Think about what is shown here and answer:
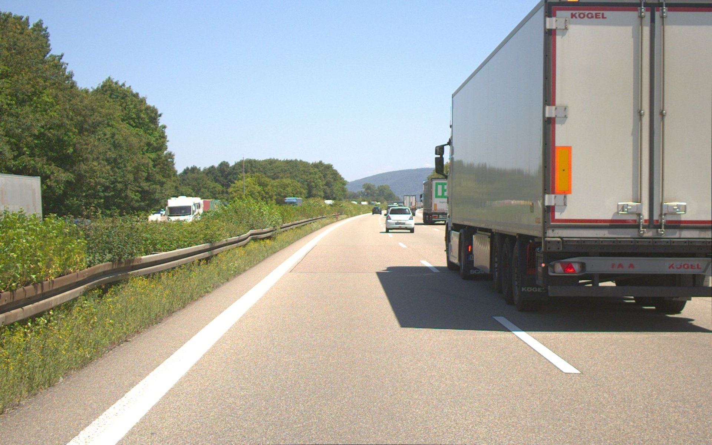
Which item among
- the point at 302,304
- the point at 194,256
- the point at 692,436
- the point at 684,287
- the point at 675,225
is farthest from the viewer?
the point at 194,256

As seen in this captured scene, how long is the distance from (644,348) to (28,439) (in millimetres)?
7654

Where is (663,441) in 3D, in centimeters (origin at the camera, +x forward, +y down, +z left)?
(836, 146, -204)

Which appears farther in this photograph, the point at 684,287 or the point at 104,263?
the point at 104,263

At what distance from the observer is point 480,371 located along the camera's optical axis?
11756mm

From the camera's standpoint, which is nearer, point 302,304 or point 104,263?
point 104,263

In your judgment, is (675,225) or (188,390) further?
(675,225)

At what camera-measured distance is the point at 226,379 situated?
36.5 ft

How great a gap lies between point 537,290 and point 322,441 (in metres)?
9.62

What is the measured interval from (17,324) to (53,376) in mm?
1037

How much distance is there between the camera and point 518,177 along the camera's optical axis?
61.2 feet

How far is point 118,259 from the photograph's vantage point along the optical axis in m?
17.1

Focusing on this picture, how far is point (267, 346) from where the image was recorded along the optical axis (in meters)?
13.7

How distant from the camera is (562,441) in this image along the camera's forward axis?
8.39 metres

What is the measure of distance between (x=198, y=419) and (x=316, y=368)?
301cm

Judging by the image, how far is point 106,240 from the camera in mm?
17103

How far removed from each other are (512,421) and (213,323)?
8007mm

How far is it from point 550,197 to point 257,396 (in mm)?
6299

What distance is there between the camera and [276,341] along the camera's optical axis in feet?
46.8

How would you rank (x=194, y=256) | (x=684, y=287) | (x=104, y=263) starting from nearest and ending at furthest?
(x=684, y=287), (x=104, y=263), (x=194, y=256)

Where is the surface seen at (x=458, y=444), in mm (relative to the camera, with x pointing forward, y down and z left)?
(8264, 1464, -683)

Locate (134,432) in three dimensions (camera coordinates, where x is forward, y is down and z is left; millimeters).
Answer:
(8876, 1491, 1535)

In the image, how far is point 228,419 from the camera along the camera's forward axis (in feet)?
29.7
